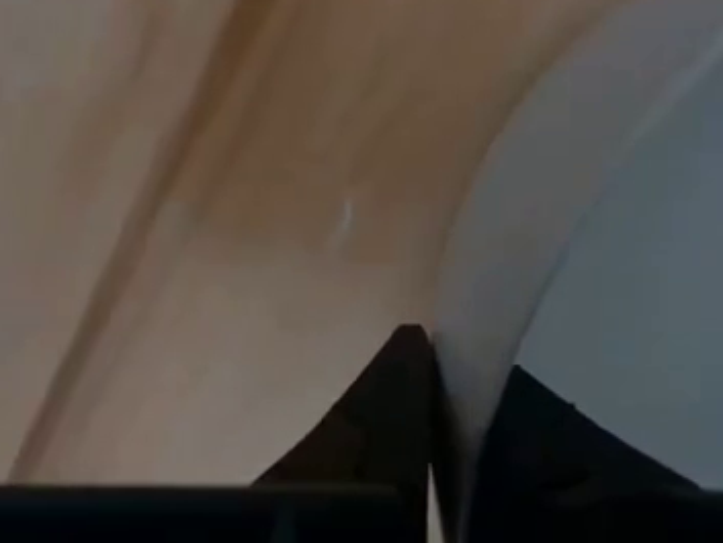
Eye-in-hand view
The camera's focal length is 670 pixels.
Depth reading at the spot at (308,162)? 4.7 inches.
Checking: how far is the spot at (23,205) from my camera right now? 4.5 inches.
I'm trying to figure out if the spot at (621,421) or the spot at (185,54) is closer to the camera. Which? The spot at (185,54).
Tell me how far into the scene the spot at (140,320) sits, measured from the camera. 5.0 inches.
If you measured straight from the spot at (621,421) to the spot at (140,320) with a ruler, what would you get? 3.9 inches.
What depth does the camera see the spot at (343,128) at? 4.7 inches.
Tell me how far into the scene the spot at (214,134) sits, measured from the camera. 4.5 inches.
